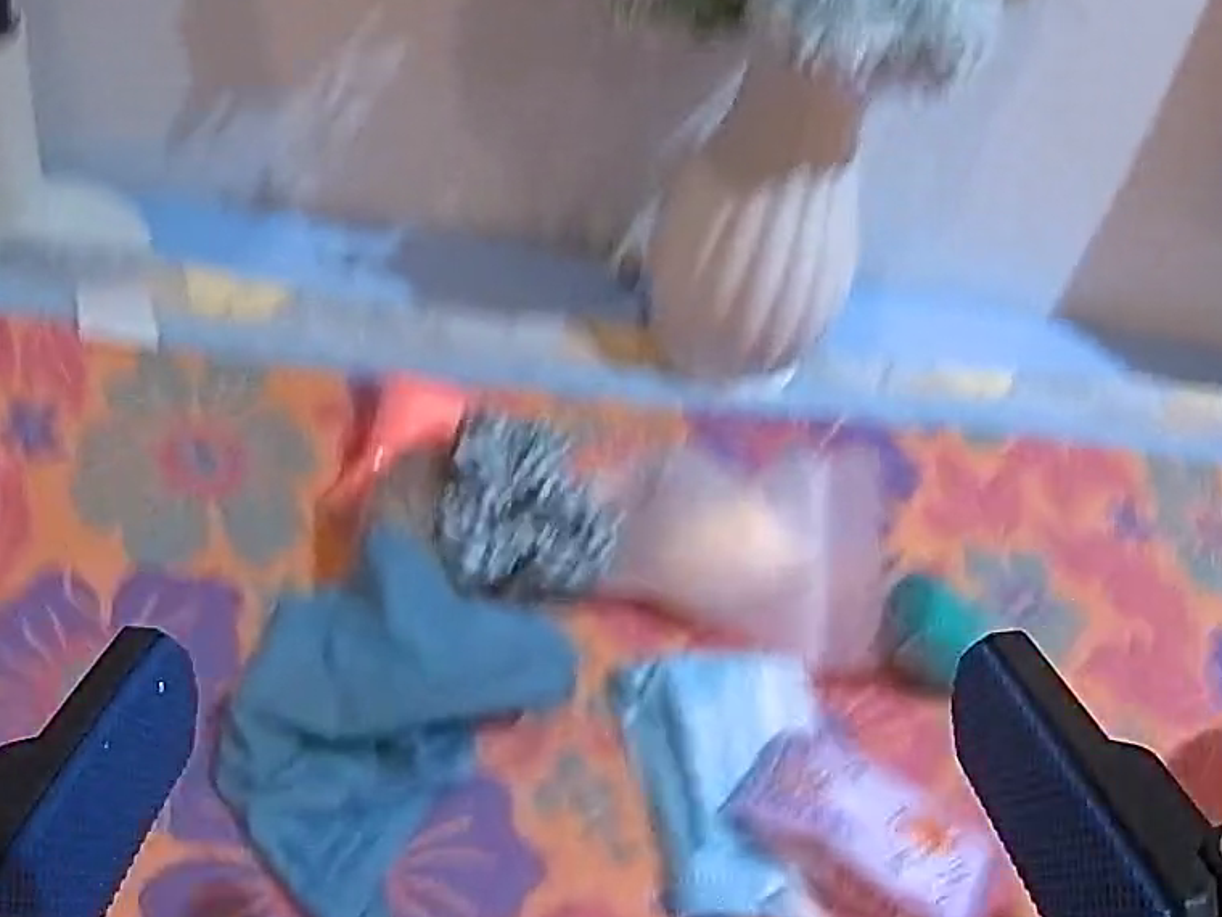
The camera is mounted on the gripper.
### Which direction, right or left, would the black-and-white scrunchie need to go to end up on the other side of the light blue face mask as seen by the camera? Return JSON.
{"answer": "right"}

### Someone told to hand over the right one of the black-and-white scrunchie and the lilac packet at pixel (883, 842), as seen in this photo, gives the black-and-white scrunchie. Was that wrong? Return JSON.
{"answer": "yes"}

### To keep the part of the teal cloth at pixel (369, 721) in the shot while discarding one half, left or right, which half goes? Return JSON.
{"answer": "right"}

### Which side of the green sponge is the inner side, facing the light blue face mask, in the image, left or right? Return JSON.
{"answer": "left"}

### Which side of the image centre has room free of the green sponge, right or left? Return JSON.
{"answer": "left"}

